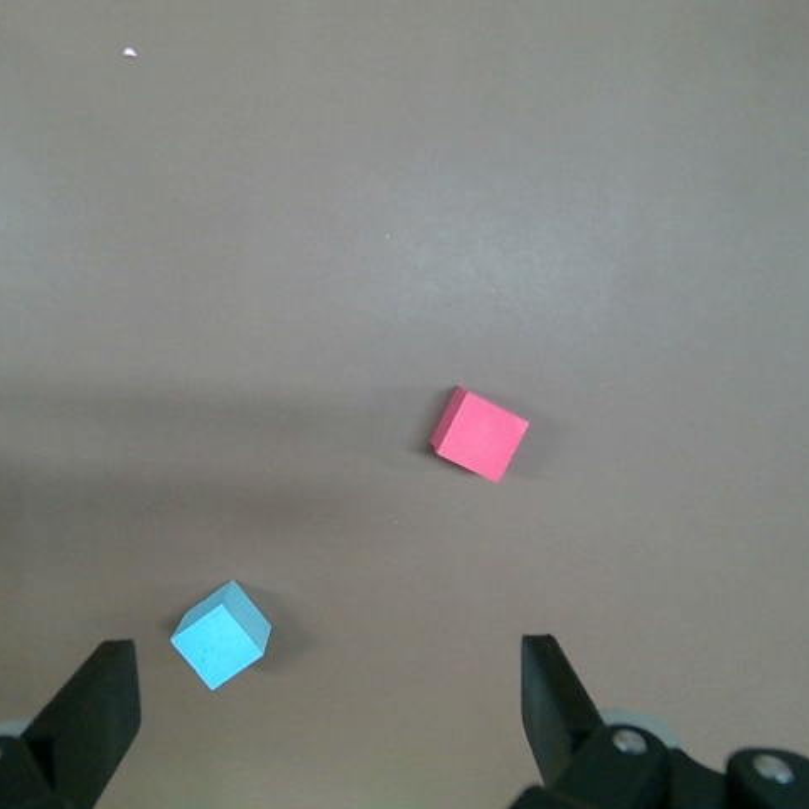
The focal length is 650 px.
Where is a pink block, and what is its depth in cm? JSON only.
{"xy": [477, 437], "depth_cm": 55.1}
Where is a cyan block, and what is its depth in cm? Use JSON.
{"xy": [223, 636], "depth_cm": 57.2}
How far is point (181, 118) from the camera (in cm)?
57.2
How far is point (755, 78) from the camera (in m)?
0.569
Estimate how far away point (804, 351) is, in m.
0.602
